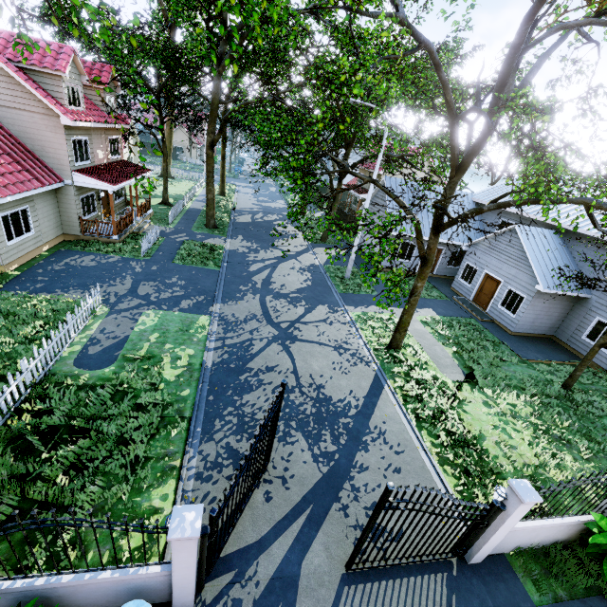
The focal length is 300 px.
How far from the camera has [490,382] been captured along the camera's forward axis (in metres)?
12.4

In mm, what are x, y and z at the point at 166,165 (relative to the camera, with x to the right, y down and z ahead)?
(-12354, -12440, 27359)

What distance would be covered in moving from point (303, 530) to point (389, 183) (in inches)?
878

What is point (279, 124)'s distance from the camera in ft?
37.8

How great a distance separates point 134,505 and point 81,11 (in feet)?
32.3

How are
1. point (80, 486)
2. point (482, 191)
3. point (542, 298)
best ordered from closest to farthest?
point (80, 486) < point (542, 298) < point (482, 191)

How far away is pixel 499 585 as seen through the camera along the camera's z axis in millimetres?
6637

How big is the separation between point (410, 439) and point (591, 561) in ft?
15.6

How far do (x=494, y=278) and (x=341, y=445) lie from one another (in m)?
15.8

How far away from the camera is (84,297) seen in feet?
42.7

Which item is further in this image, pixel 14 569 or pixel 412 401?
pixel 412 401

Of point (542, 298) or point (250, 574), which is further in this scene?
point (542, 298)

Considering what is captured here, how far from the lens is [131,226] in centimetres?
2070

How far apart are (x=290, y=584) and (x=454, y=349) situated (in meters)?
12.2

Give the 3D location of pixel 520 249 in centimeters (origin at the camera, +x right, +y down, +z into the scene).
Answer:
(1240, -307, 1736)

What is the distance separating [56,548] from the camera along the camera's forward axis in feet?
18.5

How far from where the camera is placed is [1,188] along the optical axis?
484 inches

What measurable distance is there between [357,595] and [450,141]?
12.0m

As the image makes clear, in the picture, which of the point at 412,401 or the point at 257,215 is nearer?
the point at 412,401

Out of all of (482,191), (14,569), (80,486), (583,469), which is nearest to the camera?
(14,569)

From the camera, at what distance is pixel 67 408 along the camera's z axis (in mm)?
8477

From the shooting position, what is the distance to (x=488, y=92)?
32.6ft

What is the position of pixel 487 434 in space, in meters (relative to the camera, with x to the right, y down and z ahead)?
(6.26, 4.46, 10.30)
